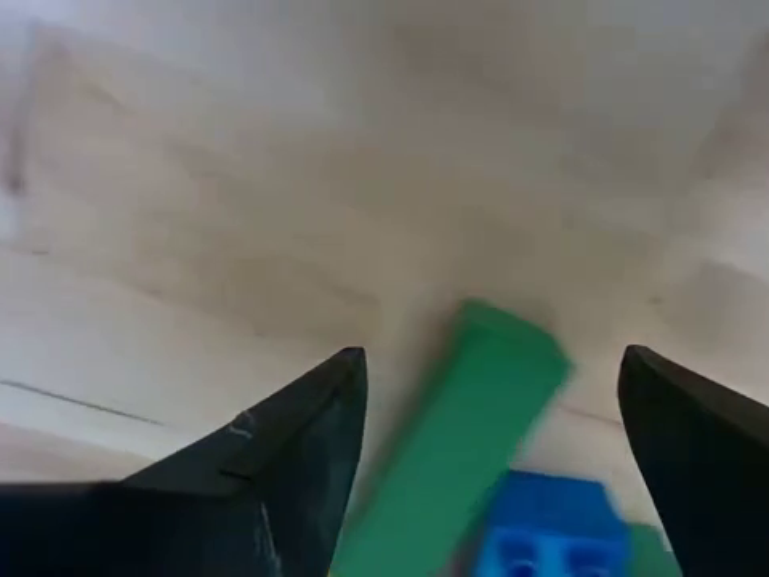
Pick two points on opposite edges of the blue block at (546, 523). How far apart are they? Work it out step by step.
Actual size ≈ 3.4 cm
Edge pixels: (483, 523), (625, 523)
Size in pixels = 625 - 483 = 142 px
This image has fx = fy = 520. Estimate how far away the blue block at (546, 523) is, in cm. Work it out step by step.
Distance from the camera = focal length · actual size / size in pixels = 520 · 3.4 / 142 = 12.5 cm
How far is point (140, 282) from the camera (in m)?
0.11
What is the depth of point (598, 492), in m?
0.13
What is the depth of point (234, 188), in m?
0.10
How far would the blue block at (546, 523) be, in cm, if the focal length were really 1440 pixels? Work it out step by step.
Distance from the camera = focal length · actual size / size in pixels = 1440 · 3.4 / 142 = 34.5 cm
